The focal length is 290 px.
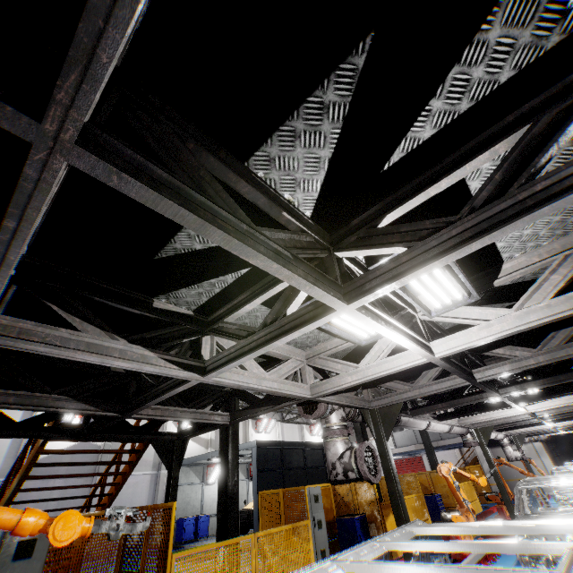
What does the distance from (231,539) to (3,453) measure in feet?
55.6

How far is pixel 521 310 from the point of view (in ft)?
10.3

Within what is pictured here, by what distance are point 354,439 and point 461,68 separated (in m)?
43.7

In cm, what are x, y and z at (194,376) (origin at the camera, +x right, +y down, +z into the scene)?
(-105, 102, 326)

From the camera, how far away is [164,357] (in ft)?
10.2

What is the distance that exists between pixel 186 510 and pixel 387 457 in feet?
62.7

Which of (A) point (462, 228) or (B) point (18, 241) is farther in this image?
(A) point (462, 228)

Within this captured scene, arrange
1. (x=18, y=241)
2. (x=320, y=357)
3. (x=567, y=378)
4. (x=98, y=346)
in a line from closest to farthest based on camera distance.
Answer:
(x=18, y=241), (x=98, y=346), (x=320, y=357), (x=567, y=378)

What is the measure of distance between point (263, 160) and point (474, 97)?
1436mm

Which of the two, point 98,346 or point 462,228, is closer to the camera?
point 462,228

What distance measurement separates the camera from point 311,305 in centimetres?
257

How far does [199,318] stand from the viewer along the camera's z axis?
3.70 m

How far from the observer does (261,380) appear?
13.2ft

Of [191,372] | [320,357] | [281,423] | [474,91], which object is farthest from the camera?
[281,423]

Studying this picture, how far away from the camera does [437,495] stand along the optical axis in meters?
15.1

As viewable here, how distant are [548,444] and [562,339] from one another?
98.5 ft

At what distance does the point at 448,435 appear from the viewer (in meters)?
23.1

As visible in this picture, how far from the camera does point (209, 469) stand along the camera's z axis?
20656 mm

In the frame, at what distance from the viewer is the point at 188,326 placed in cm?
352

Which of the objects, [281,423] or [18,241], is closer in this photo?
[18,241]

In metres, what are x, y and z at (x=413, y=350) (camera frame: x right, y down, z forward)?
(1.45, 0.73, 3.28)

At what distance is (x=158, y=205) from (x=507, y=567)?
239cm

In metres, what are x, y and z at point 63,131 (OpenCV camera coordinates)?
(-0.81, -0.57, 1.04)
